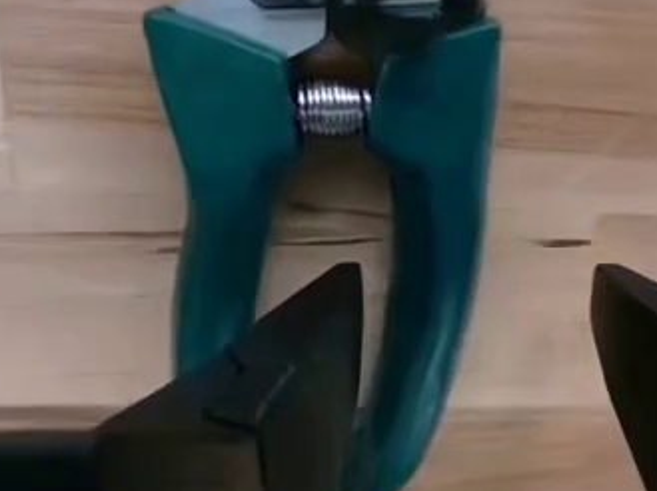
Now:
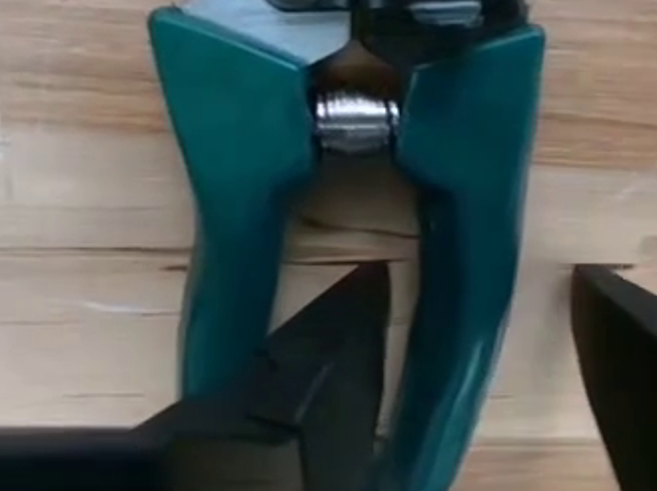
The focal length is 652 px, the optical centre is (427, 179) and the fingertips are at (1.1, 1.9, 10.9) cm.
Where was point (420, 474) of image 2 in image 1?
[396, 444]
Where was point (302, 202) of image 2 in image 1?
[287, 185]
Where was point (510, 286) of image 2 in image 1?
[477, 262]
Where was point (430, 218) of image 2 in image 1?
[402, 199]
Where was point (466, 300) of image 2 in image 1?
[437, 277]
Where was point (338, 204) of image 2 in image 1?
[320, 187]
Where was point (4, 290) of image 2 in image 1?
[7, 274]
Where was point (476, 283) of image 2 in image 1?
[446, 260]
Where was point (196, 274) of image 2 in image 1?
[187, 258]
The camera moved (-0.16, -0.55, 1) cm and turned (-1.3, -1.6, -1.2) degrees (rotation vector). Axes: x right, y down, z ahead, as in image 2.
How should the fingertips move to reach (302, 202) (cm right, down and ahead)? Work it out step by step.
In image 1: (287, 185)
Lens distortion: small
Without the rotation = (287, 185) rotated by (1.3, 1.6, 1.2) degrees = (306, 167)
Shift in y = 167 - 202 = -35 px
Pixels from centre = 167 - 179 = -12 px
Depth = (focal length * move down - pixels from centre * move ahead) / shift = (652 * (-0.55) - (-12) * 1) / (-35) = (-358.6 - (-12)) / (-35) = -346.6 / (-35) = 9.9 cm
Right of the camera = (x - centre x) * depth / focal length = (302 - 427) * 9.9 / 652 = -1.9 cm
Down from the camera = (y - centre y) * depth / focal length = (202 - 179) * 9.9 / 652 = 0.3 cm
Offset = (right, down, depth) - fingertips = (-1.9, 0.3, 9.9) - (1.1, 1.9, 10.9) = (-3.0, -1.6, -1.0) cm
Would the fingertips close on that exact spot? maybe
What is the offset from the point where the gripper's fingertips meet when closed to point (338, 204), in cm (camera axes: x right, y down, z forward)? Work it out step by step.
In image 1: (320, 187)
Lens distortion: small
Without the rotation = (320, 187) rotated by (1.3, 1.6, 1.2) degrees = (339, 170)
Shift in y = 170 - 204 = -34 px
Pixels from centre = 170 - 179 = -9 px
Depth = (focal length * move down - pixels from centre * move ahead) / shift = (652 * (-0.55) - (-9) * 1) / (-34) = (-358.6 - (-9)) / (-34) = -349.6 / (-34) = 10.3 cm
Right of the camera = (x - centre x) * depth / focal length = (338 - 427) * 10.3 / 652 = -1.4 cm
Down from the camera = (y - centre y) * depth / focal length = (204 - 179) * 10.3 / 652 = 0.4 cm
Offset = (right, down, depth) - fingertips = (-1.4, 0.4, 10.3) - (1.1, 1.9, 10.9) = (-2.5, -1.5, -0.6) cm
Would the fingertips close on that exact spot? maybe
